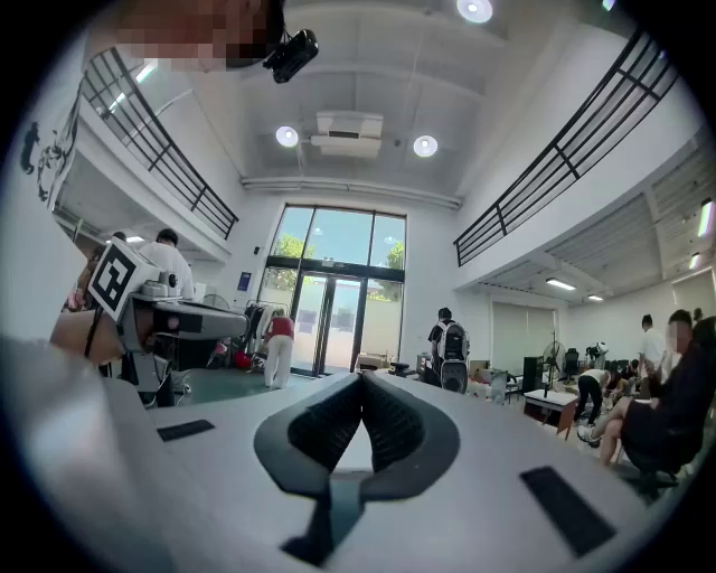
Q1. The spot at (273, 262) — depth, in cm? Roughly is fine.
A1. Around 490 cm.

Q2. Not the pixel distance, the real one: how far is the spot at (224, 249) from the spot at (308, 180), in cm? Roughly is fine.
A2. The distance is about 340 cm.

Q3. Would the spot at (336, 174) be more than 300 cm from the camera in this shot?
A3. Yes

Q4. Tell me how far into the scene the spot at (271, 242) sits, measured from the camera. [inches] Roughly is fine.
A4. I'd say 196 in.

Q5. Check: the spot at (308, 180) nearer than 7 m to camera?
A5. Yes

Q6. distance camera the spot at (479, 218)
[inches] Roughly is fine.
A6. Depth: 143 in.

